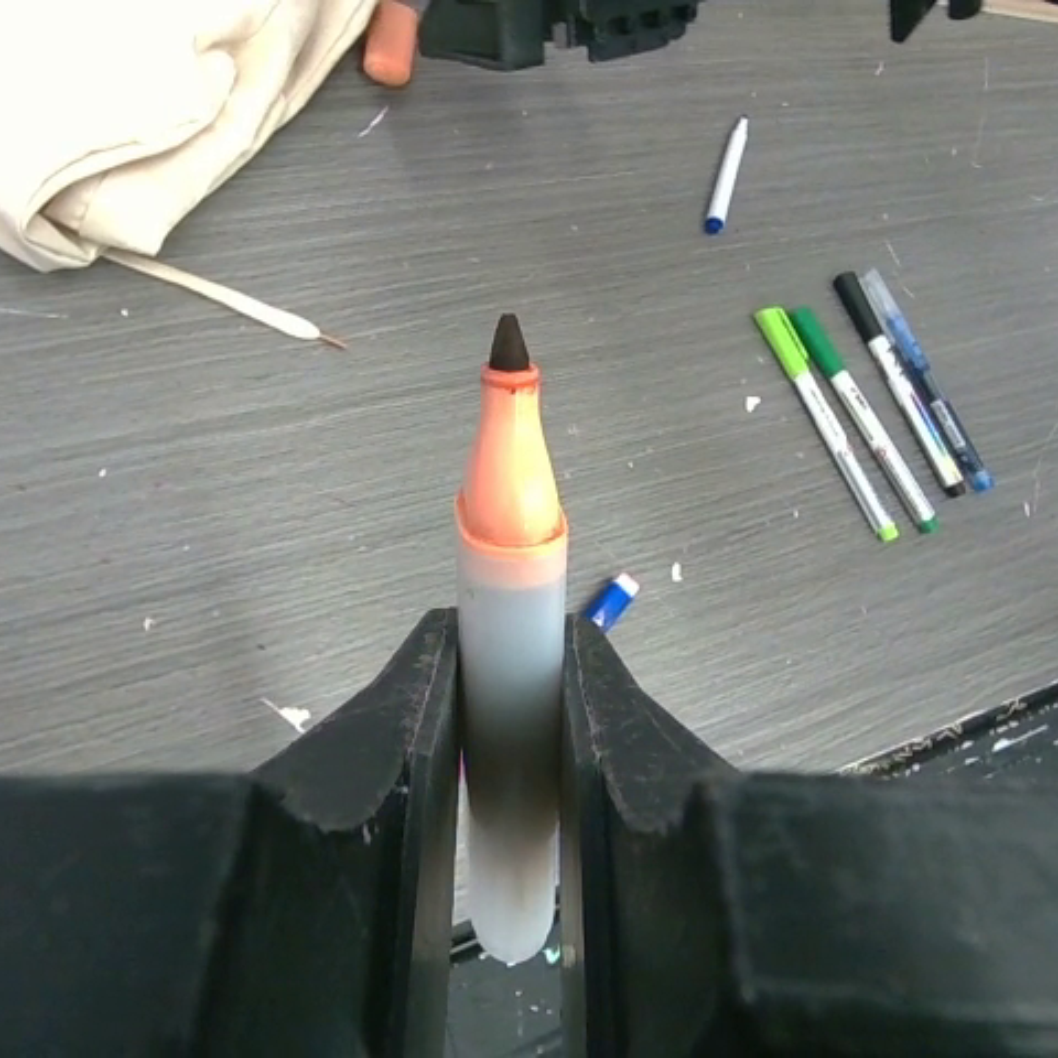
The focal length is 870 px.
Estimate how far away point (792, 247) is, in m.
0.493
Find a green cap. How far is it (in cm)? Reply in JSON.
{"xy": [816, 342], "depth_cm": 47.0}
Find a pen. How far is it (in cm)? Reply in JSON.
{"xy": [772, 320], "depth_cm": 46.4}
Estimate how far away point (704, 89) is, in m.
0.502
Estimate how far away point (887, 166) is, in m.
0.532
